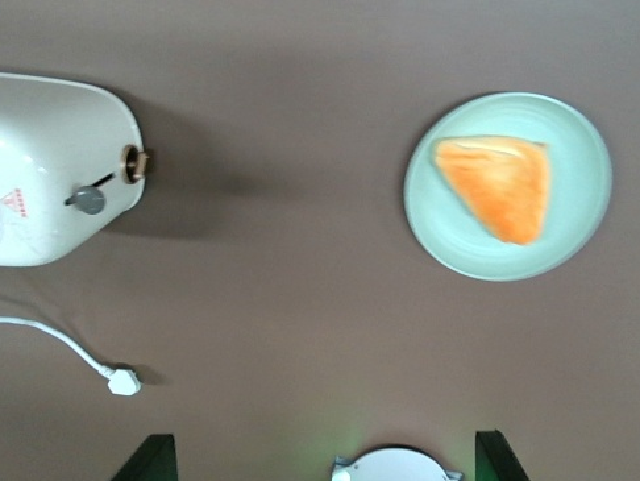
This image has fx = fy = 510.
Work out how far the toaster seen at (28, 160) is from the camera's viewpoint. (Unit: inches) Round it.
approx. 16 inches
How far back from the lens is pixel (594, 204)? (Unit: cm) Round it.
approx. 50 centimeters
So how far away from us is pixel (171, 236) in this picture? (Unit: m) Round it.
approx. 0.60 meters
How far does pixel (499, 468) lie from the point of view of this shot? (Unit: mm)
approx. 110 millimeters
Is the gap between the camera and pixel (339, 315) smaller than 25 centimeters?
nope
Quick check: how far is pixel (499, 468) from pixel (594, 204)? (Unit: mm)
approx. 466 millimeters
